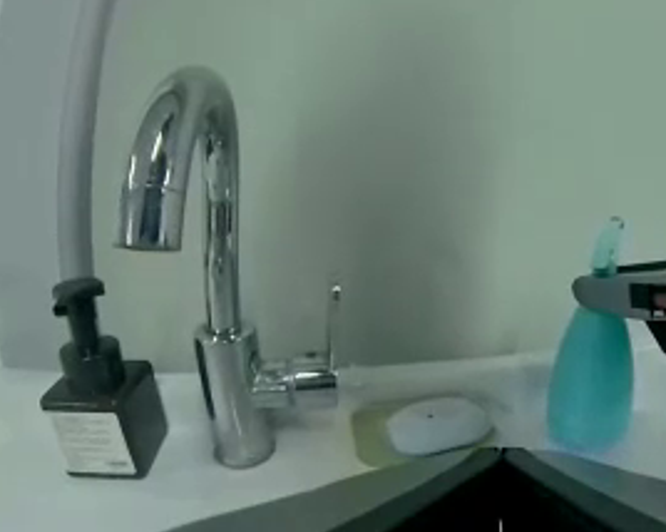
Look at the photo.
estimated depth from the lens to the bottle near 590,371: 250 mm
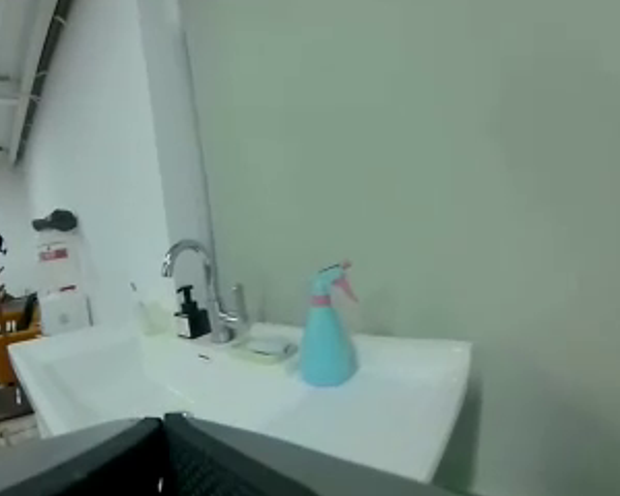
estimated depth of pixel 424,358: 518 mm
